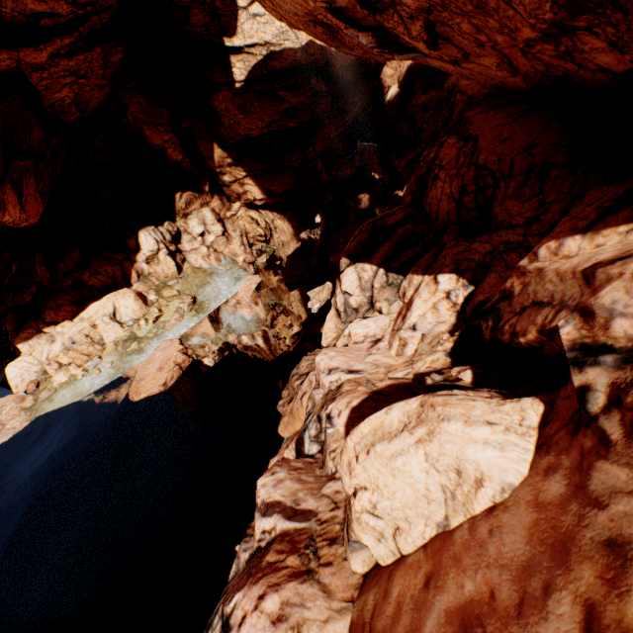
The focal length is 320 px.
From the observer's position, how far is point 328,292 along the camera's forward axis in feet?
72.2

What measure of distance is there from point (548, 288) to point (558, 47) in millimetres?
6339

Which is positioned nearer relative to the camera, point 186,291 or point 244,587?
point 244,587

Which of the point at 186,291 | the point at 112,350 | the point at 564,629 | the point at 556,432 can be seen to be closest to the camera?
the point at 564,629

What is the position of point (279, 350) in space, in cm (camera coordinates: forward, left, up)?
(1916, 224, -207)

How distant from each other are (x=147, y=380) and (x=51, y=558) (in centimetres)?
930

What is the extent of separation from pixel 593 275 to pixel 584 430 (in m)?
2.15

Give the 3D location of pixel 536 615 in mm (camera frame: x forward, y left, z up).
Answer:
(2354, -1636, -2225)

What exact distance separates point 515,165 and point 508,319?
5994mm

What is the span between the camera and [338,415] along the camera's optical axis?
25.9ft

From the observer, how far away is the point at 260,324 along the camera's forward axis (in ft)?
72.2

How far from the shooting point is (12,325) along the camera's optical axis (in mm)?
23672

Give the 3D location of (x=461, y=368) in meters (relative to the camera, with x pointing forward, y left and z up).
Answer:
(7.07, -3.24, -1.16)

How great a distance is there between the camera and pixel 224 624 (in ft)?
14.9

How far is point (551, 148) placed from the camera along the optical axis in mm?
8836

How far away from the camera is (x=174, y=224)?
1120 inches

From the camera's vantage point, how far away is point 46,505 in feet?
49.8

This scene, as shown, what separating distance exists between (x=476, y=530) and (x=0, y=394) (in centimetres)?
3525

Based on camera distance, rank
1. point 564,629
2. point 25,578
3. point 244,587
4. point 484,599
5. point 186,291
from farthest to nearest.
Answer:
point 186,291 → point 25,578 → point 244,587 → point 484,599 → point 564,629

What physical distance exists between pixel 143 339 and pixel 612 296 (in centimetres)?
2644

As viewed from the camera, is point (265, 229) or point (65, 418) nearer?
point (65, 418)

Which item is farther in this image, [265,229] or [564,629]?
[265,229]

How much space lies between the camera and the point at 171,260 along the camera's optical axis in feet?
87.7
